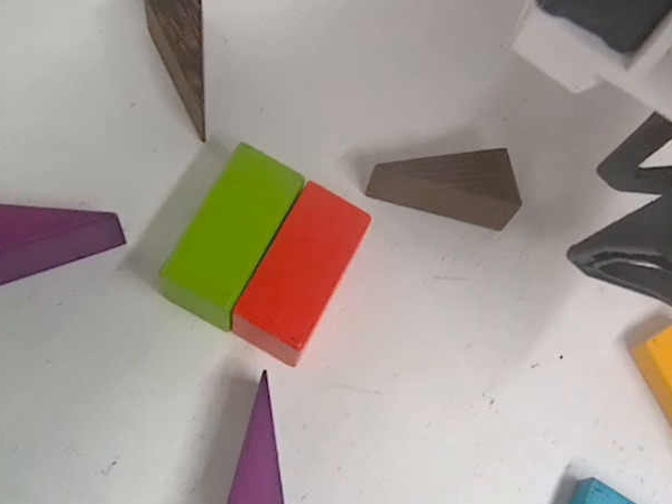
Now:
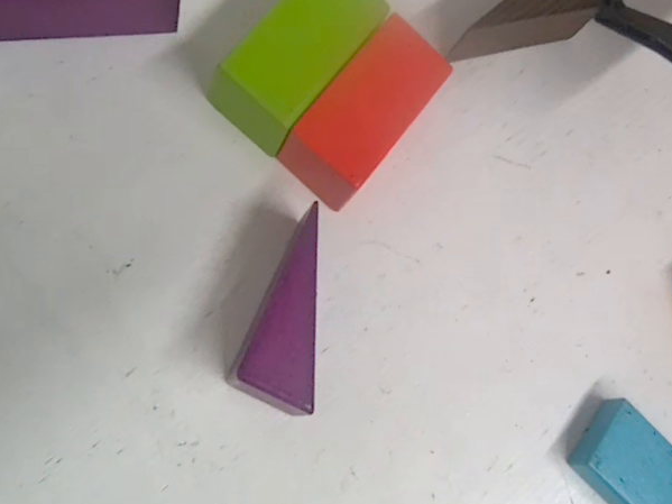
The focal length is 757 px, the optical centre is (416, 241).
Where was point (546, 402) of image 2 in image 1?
[522, 496]
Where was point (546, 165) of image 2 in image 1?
[483, 273]
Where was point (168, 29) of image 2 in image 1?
[119, 244]
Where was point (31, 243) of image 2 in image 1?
[26, 464]
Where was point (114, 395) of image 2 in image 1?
out of view
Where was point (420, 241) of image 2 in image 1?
[375, 374]
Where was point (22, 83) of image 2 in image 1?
out of view
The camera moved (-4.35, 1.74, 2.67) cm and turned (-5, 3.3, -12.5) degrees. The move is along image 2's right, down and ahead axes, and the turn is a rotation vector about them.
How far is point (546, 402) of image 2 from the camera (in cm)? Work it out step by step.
Match in image 1: (522, 496)
Lens distortion: small, but non-square pixels can throw off triangulation
Estimated depth ≈ 28.9 cm
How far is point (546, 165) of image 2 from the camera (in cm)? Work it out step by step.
Match in image 1: (483, 273)
Lens distortion: small
Corrected for the turn = (483, 273) rotated by (5, -3.3, 12.5) degrees = (438, 216)
Disparity in x = 438 − 546 = -108 px
Pixels from centre = 438 − 416 = 22 px
Depth = (focal length × move right − pixels from centre × move ahead) / disparity = (757 × (-4.35) − 22 × 2.67) / (-108) = (-3292.95 − 58.74) / (-108) = -3351.69 / (-108) = 31.0 cm
